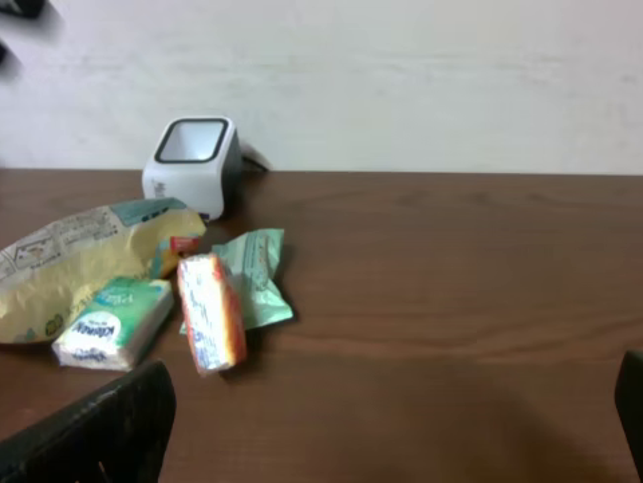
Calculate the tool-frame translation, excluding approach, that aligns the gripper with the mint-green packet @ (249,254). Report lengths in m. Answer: left by 0.119 / down by 0.095
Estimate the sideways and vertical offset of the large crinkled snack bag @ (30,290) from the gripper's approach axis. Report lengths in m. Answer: left by 0.255 / down by 0.089
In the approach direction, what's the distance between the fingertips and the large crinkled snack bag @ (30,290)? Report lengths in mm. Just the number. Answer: 190
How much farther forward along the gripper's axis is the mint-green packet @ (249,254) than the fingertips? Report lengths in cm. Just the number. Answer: 26.1
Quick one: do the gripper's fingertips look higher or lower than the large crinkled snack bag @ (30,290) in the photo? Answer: lower
